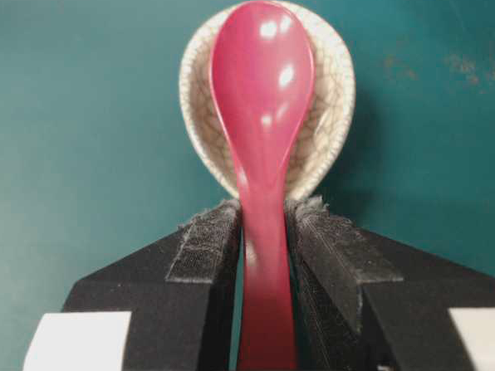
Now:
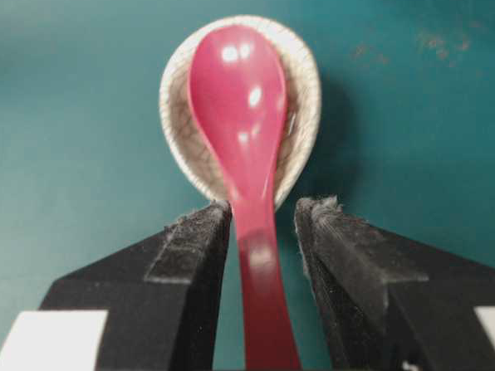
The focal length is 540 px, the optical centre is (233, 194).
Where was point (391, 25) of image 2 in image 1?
[423, 42]
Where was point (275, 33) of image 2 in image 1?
[312, 25]
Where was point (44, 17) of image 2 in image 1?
out of view
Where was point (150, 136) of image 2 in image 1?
[157, 113]
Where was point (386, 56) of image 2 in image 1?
[416, 73]
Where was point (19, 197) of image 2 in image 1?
[1, 155]
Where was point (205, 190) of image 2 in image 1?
[219, 177]
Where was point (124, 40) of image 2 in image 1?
[140, 9]
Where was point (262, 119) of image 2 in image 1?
[290, 111]
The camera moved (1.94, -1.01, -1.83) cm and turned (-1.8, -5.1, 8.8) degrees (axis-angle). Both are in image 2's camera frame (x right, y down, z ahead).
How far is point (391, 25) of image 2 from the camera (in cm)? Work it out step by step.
Match in image 1: (423, 42)
Lens distortion: small
With the camera's turn undone = (423, 42) rotated by (1.8, 5.1, -8.8) degrees = (453, -14)
Shift in x = 453 − 391 = 62 px
Pixels from centre = 453 − 233 = 220 px
Depth = (focal length × move right − pixels from centre × move ahead) ÷ shift = (540 × 1.94 − 220 × (-1.83)) ÷ 62 = (1047.6 − (-402.6)) ÷ 62 = 1450.2 ÷ 62 = 23.4 cm
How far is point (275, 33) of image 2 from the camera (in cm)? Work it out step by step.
Match in image 1: (312, 25)
Lens distortion: small
With the camera's turn undone = (312, 25) rotated by (1.8, 5.1, -8.8) degrees = (334, -11)
Shift in x = 334 − 275 = 59 px
Pixels from centre = 334 − 233 = 101 px
Depth = (focal length × move right − pixels from centre × move ahead) ÷ shift = (540 × 1.94 − 101 × (-1.83)) ÷ 59 = (1047.6 − (-184.83)) ÷ 59 = 1232.43 ÷ 59 = 20.9 cm
